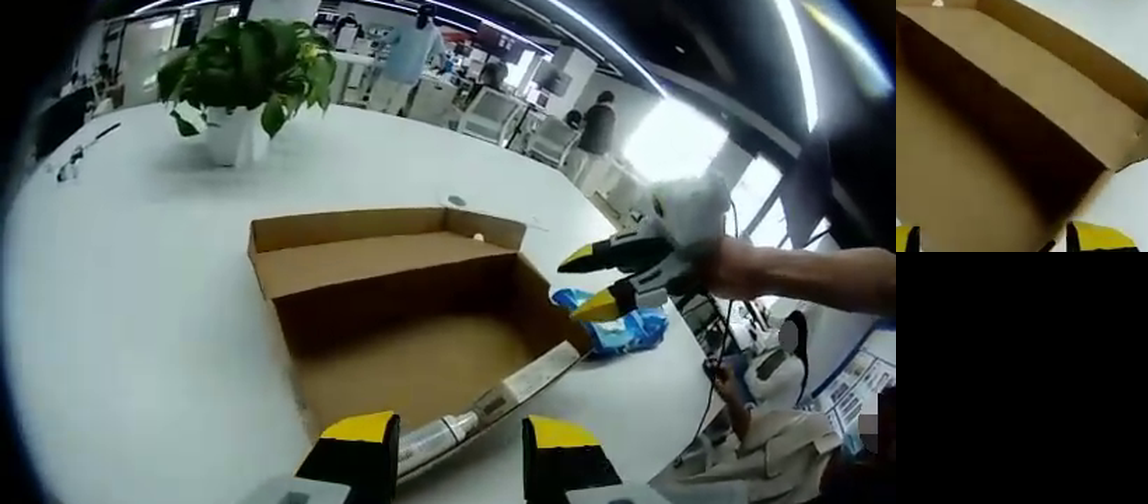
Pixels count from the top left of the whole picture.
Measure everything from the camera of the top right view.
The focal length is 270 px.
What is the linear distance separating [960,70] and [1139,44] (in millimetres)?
302

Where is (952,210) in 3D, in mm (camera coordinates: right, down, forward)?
(-61, 77, 230)

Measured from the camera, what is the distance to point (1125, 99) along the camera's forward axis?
0.964 ft

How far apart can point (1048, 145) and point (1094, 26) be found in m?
0.288

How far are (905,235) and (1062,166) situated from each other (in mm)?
136

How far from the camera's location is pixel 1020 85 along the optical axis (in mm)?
217

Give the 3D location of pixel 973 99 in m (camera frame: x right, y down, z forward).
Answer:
(-0.046, -0.025, 0.250)

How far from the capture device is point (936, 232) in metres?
0.216

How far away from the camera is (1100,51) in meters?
0.297

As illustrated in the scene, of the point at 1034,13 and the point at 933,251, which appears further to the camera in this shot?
the point at 1034,13

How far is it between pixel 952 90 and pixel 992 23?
12.6 centimetres

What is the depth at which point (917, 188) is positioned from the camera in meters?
0.237

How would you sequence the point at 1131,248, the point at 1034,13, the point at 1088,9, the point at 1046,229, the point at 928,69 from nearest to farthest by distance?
the point at 1131,248
the point at 1046,229
the point at 928,69
the point at 1034,13
the point at 1088,9

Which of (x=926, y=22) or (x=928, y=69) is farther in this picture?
(x=928, y=69)

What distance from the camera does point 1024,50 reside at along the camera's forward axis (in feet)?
0.984

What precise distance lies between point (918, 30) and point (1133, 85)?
241 mm

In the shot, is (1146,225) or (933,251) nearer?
(933,251)

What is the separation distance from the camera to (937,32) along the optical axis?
0.242 metres

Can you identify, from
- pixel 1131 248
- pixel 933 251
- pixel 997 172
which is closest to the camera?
pixel 1131 248

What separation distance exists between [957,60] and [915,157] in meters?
0.107

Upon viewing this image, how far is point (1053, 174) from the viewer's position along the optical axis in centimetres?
21.9

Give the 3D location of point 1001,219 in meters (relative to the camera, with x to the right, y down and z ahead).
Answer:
(-0.017, 0.083, 0.229)

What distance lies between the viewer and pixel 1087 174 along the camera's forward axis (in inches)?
7.32
